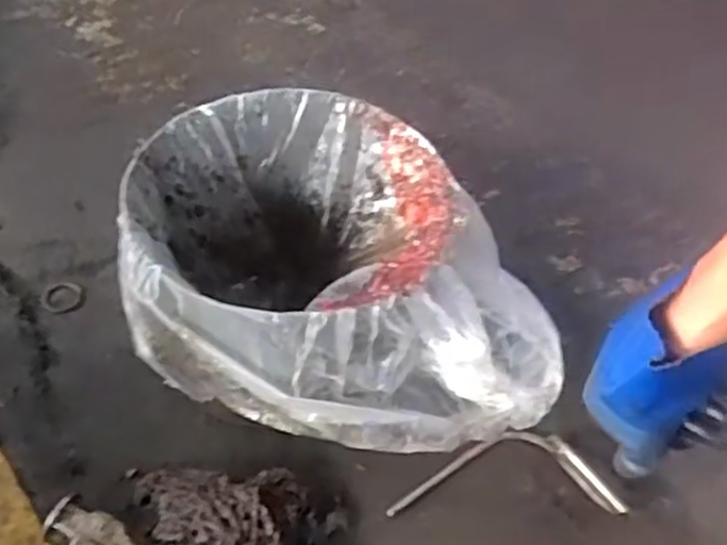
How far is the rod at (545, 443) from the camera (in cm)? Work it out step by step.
Endpoints: (386, 510), (628, 508)
Actual span ≈ 22.2 cm
Span in pixels = sqrt((628 - 386)^2 + (510 - 508)^2) = 242 px
Focal length ≈ 770 px
Distance from the camera = focal length * actual span / span in pixels = 770 * 22.2 / 242 = 70.6 cm
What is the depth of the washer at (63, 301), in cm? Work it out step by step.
Endpoints: (40, 298), (85, 297)
Actual span ≈ 4.8 cm
Span in pixels = sqrt((85 - 40)^2 + (298 - 297)^2) = 45 px
Distance from the camera = focal length * actual span / span in pixels = 770 * 4.8 / 45 = 82.1 cm
